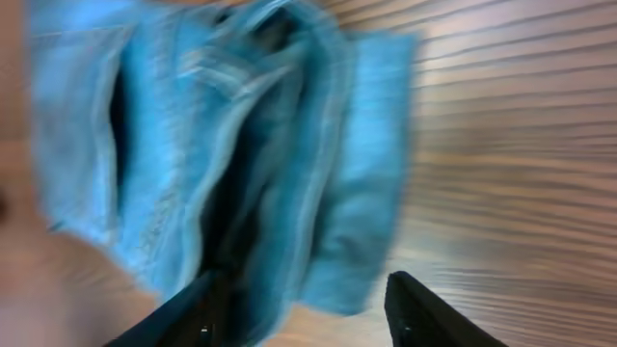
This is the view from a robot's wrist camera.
How far left or right of the fingertips is the denim at (x=290, y=168)? 0.010 m to the left
How far does the TCP still need to travel forward to reach the level of the denim at (x=290, y=168)? 0.104 m
